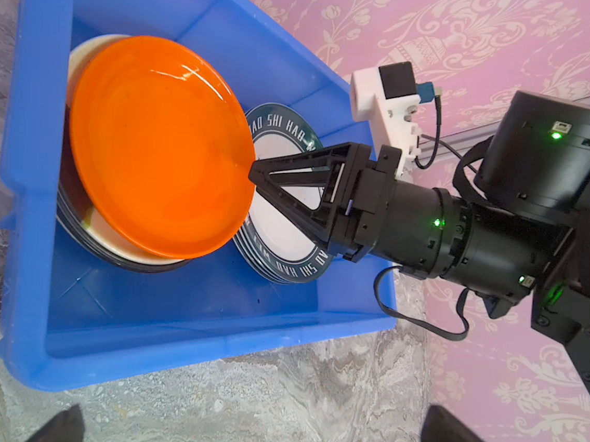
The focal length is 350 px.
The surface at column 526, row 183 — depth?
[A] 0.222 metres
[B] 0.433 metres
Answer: A
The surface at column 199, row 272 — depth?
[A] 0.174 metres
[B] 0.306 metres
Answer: B
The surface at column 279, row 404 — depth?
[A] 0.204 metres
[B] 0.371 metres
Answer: B
